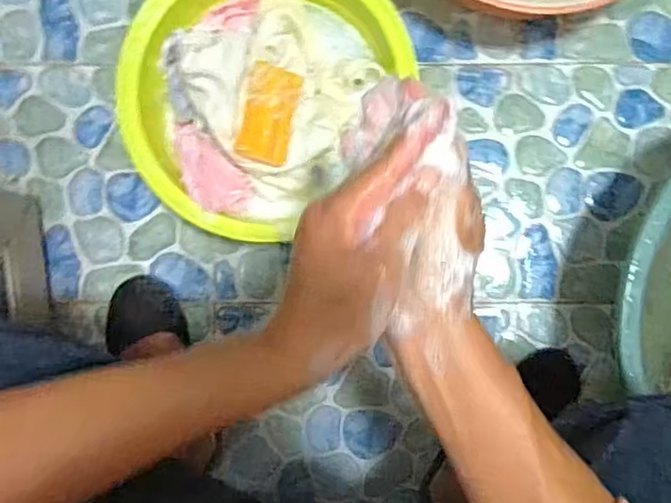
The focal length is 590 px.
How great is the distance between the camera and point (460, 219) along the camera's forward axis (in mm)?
305

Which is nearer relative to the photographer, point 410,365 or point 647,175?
point 410,365

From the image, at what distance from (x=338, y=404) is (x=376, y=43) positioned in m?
0.43

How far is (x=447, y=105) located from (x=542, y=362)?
50.1cm

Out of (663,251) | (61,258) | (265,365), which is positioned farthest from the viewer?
(61,258)

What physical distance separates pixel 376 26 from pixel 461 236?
417 mm

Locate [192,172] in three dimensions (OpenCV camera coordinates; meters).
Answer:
(-0.153, -0.084, 0.655)

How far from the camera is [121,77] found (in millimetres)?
654

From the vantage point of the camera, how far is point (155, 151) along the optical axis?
652 millimetres

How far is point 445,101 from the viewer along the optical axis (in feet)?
1.06

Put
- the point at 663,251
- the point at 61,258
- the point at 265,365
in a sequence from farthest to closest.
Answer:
the point at 61,258 → the point at 663,251 → the point at 265,365

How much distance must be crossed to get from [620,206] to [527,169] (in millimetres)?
126

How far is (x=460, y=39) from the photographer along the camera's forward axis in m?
0.74

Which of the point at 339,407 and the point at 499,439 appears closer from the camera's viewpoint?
the point at 499,439

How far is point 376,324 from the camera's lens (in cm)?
29.3

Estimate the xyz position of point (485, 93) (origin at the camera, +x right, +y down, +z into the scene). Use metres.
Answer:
(0.188, -0.196, 0.738)

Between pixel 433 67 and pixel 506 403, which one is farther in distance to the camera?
pixel 433 67

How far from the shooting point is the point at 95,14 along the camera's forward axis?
0.77 m

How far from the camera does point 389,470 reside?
75.4 cm

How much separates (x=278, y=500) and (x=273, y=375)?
1.728ft

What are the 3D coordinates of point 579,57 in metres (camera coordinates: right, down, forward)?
(0.307, -0.242, 0.738)

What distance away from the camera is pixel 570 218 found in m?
0.73
